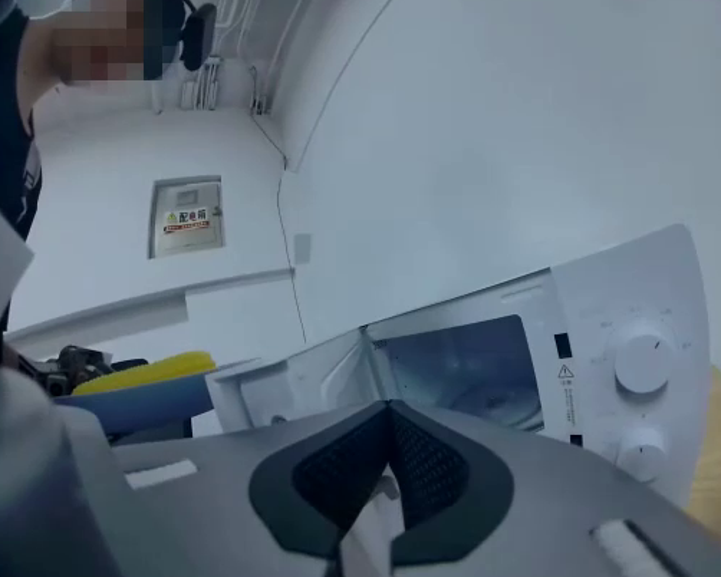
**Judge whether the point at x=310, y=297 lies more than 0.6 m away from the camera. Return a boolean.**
True

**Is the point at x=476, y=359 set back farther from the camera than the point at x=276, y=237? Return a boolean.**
False

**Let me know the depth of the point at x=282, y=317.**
1.30 m

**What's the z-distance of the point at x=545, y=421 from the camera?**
0.14 m

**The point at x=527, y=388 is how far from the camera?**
0.30 m

